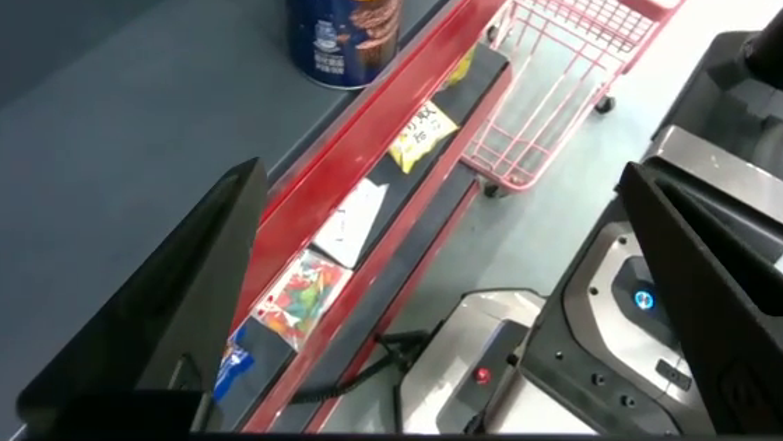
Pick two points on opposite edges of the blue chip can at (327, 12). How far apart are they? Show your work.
Actual size ≈ 5.8 cm
Endpoints: (288, 12), (400, 12)
Apparent size = 400 - 288 = 112 px
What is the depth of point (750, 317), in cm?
8.1
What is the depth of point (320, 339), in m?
0.624
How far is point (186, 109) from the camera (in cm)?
25.8
